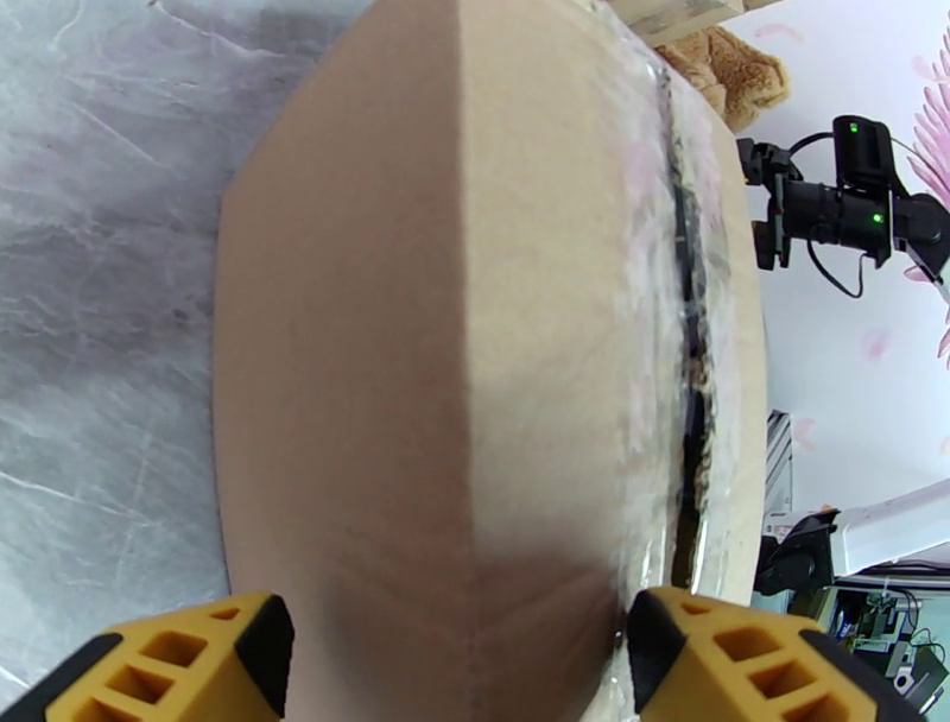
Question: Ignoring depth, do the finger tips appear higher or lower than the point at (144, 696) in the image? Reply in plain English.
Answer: In the image, the finger tips appear higher than the point at (144, 696).

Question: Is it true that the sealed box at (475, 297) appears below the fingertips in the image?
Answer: no

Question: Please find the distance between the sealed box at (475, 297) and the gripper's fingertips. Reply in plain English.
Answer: roughly 63 millimetres

